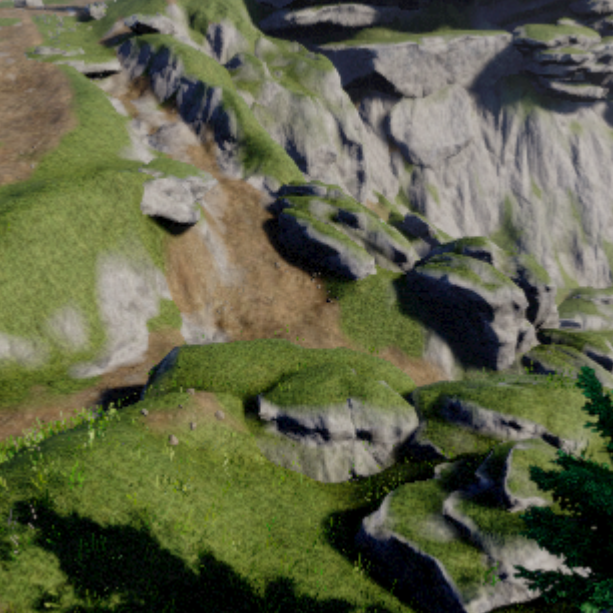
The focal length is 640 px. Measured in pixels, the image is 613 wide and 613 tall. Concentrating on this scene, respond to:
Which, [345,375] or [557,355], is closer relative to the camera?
[345,375]

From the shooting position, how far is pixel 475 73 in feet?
227

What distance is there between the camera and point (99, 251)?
29801mm

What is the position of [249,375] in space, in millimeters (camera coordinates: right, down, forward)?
(-2160, 2383, 23300)

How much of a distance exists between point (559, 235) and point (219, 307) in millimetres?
47637

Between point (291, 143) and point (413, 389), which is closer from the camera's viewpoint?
point (413, 389)

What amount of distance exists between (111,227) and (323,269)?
12.6m

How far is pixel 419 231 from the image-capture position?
58653 mm

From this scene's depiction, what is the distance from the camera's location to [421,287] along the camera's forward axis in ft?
118

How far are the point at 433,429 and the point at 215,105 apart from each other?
31.6 m

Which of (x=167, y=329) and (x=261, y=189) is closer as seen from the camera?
(x=167, y=329)

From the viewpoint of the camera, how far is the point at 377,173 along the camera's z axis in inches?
2569

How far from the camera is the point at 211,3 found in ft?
203

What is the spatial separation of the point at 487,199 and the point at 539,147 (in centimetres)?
826

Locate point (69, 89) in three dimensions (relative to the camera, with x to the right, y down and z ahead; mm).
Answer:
(-16813, -15399, 42043)

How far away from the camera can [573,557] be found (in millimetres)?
11173

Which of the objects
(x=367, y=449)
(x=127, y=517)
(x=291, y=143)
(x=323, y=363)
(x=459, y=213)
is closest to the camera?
(x=127, y=517)

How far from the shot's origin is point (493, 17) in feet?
244

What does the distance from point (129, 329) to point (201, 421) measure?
35.6 feet

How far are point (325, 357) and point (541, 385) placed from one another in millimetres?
7186

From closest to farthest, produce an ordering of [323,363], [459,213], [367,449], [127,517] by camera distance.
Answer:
[127,517] < [367,449] < [323,363] < [459,213]

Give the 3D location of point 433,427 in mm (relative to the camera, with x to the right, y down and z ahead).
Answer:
(3904, 3765, 22202)

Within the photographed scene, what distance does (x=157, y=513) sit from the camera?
16.1 m
